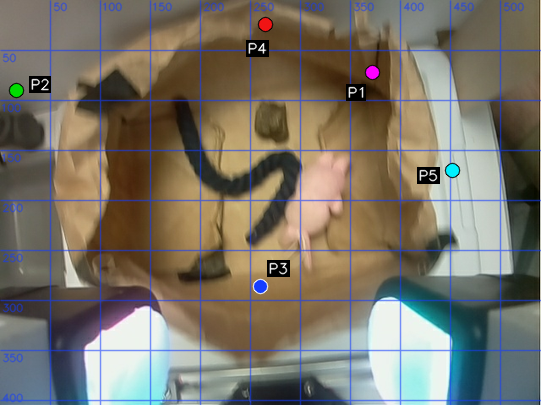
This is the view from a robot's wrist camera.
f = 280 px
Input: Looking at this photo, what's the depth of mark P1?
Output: 19.5 cm
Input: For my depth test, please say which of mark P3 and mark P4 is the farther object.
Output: Mark P3
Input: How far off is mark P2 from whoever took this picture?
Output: 25.3 cm
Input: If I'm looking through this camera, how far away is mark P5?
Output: 25.9 cm
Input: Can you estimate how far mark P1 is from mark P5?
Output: 13.8 cm
